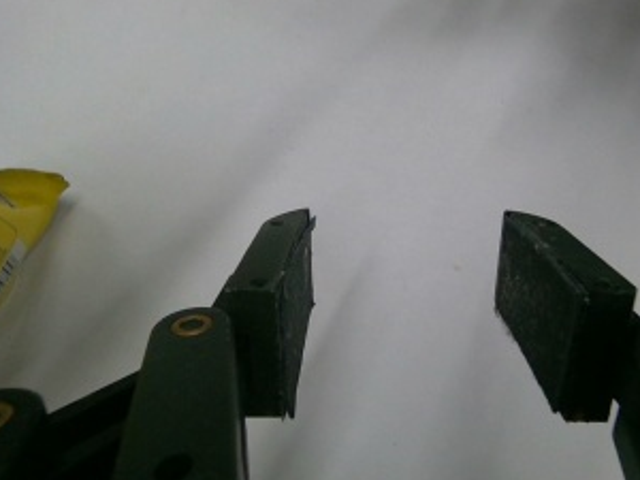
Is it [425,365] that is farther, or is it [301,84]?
[301,84]

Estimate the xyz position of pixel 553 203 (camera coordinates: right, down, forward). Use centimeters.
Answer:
(9.9, -1.5, 18.8)

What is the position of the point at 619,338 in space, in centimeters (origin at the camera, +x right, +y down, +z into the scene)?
(4.8, 1.6, 7.0)

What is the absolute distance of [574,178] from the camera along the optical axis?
0.640 feet

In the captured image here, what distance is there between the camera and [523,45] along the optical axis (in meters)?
0.226

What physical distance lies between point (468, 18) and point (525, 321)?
0.194 metres

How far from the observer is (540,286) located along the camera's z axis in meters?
0.083

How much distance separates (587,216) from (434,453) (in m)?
0.119

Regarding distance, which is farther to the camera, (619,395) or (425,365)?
(425,365)

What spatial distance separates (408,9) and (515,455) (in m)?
0.204

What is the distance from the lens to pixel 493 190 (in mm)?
187

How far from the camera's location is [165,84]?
0.631 feet

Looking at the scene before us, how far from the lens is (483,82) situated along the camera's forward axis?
212mm

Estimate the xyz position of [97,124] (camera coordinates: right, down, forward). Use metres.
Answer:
(-0.083, -0.043, 0.181)

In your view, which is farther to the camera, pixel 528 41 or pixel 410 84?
pixel 528 41

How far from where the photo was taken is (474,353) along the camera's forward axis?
157 millimetres

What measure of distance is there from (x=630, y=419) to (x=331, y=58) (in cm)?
18.3

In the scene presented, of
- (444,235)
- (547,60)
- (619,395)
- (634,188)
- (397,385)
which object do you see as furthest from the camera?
(547,60)

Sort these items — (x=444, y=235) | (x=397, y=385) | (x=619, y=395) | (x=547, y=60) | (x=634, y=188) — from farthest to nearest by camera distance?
(x=547, y=60)
(x=634, y=188)
(x=444, y=235)
(x=397, y=385)
(x=619, y=395)

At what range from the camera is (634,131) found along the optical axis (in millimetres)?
211

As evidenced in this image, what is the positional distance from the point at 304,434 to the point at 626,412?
0.096 meters

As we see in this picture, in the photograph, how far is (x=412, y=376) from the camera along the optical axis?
0.152 meters

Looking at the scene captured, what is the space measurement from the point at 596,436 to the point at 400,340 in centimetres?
7.5
